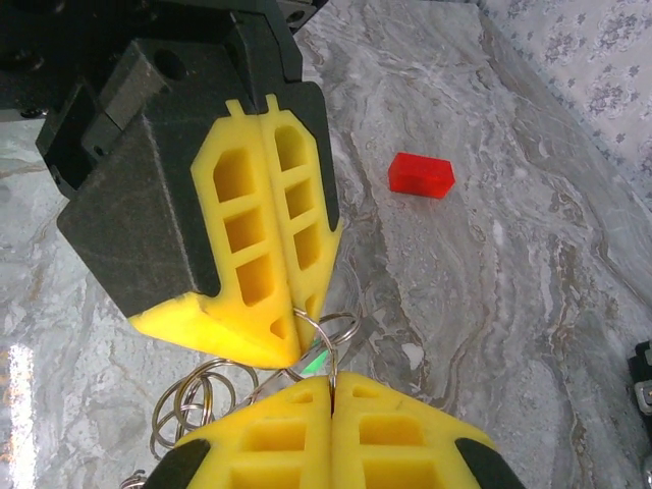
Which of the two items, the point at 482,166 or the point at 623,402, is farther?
the point at 482,166

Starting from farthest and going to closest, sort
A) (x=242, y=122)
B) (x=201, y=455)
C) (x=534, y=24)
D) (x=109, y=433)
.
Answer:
(x=534, y=24) → (x=109, y=433) → (x=242, y=122) → (x=201, y=455)

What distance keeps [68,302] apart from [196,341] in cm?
24.8

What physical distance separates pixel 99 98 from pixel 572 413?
0.400 m

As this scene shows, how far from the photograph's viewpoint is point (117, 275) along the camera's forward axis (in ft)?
0.297

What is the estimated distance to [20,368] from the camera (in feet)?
0.839

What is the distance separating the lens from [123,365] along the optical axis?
27.2cm

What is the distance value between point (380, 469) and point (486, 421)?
299 mm

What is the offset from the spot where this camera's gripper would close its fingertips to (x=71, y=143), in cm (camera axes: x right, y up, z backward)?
(-6.5, 6.1, -0.6)

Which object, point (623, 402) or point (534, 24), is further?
point (534, 24)

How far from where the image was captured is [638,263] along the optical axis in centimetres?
45.4

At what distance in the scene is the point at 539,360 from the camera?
35.5cm

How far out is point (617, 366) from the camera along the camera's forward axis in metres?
0.372

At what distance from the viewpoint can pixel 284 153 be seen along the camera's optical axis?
0.326ft

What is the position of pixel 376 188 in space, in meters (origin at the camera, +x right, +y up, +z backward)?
(0.051, 0.058, -0.412)

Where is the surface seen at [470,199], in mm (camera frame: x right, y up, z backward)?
(158, 51, -439)

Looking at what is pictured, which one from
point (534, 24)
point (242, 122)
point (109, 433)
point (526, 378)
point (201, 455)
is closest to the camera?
point (201, 455)

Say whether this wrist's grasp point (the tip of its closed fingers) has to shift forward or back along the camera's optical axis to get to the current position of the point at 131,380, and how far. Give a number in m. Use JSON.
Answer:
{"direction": "forward", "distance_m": 0.175}

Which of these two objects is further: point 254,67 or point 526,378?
point 526,378

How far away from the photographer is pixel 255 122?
0.277ft

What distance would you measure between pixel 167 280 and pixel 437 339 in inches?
11.79

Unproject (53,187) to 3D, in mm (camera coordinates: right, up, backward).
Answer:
(-226, 47, -325)

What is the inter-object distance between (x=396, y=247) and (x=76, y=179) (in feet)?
1.000

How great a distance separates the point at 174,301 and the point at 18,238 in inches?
11.71

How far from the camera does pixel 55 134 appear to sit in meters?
0.094

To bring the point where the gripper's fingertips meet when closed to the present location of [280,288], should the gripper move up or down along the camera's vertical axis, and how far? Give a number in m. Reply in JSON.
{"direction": "up", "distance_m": 0.025}

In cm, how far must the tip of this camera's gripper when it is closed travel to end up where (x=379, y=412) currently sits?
2.3
